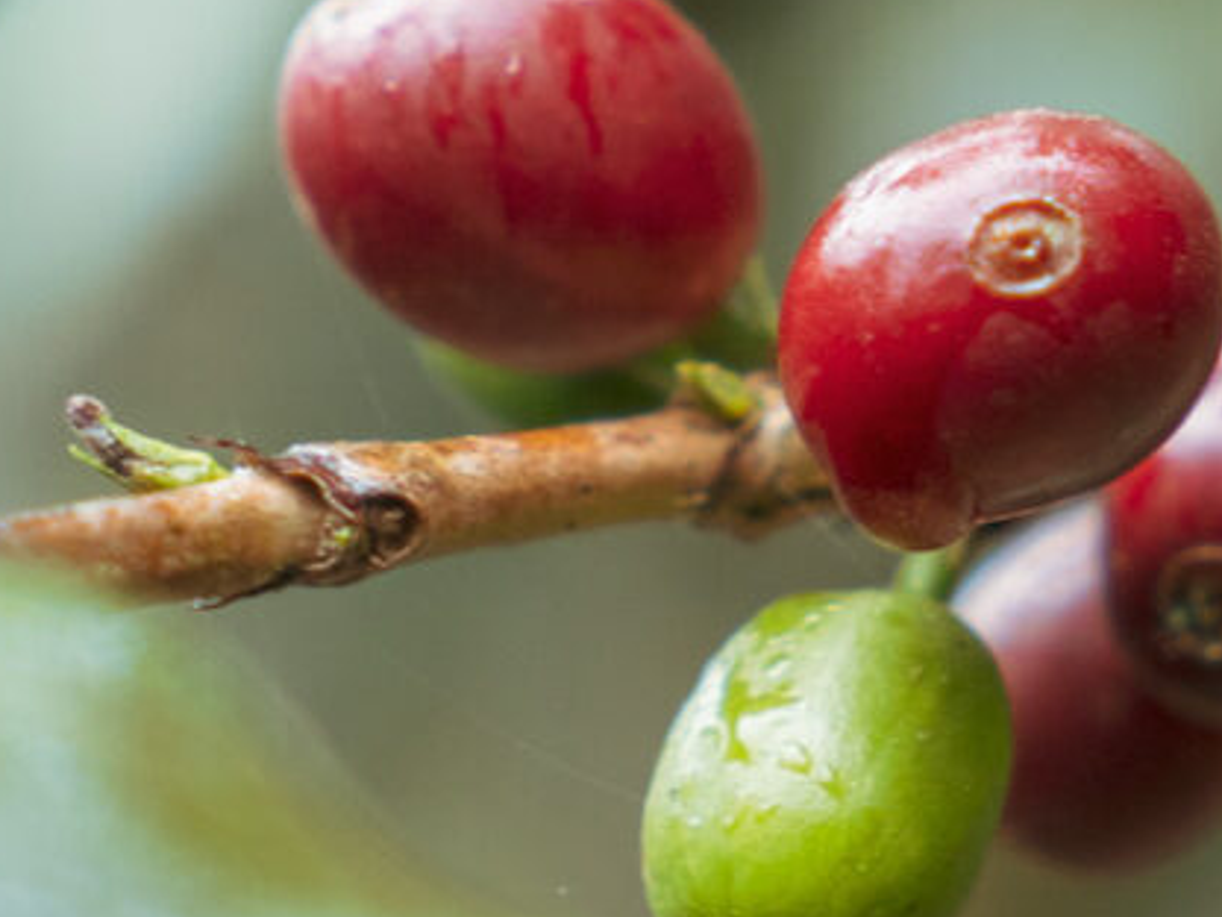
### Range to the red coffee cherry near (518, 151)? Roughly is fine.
0.12 m

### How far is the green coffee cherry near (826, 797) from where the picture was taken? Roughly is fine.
0.11 m

